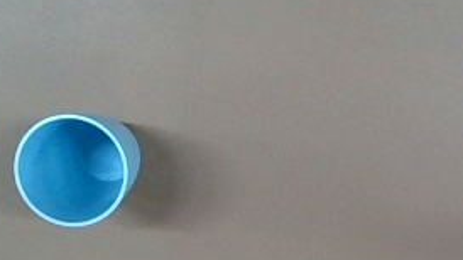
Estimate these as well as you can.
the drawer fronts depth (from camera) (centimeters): Drawer fronts not visible.
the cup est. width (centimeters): 8.3
